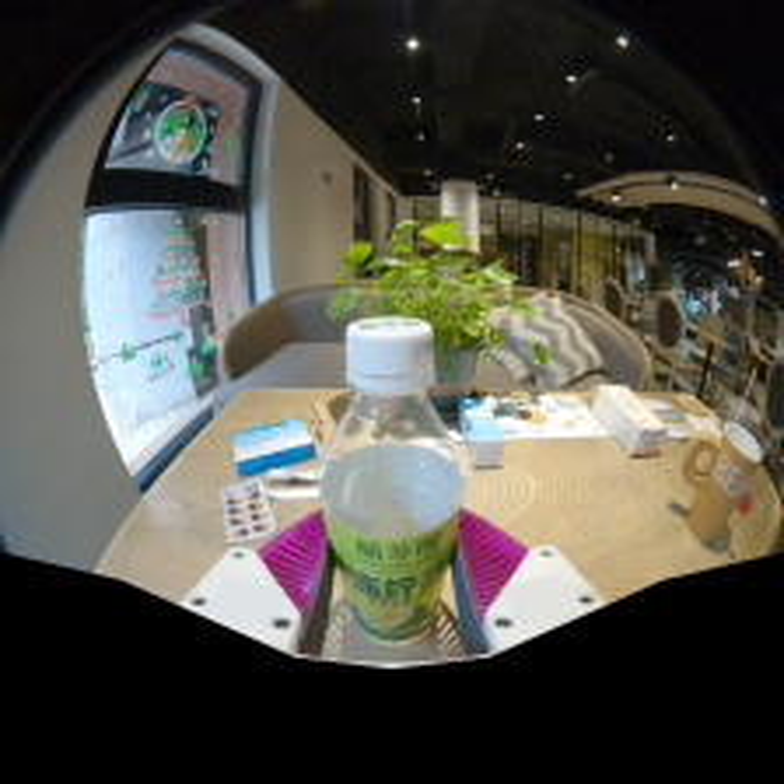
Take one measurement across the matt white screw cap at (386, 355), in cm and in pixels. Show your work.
Physical size ≈ 2.6 cm
Opposite edges: (348, 355), (432, 355)
Size in pixels = 432 - 348 = 84 px
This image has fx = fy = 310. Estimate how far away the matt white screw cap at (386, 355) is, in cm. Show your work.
Distance from the camera = focal length * physical size / size in pixels = 310 * 2.6 / 84 = 9.6 cm
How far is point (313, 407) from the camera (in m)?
0.513
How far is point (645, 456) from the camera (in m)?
0.339
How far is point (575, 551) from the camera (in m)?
0.227
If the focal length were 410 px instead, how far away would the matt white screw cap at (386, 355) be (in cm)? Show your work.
Distance from the camera = focal length * physical size / size in pixels = 410 * 2.6 / 84 = 12.7 cm
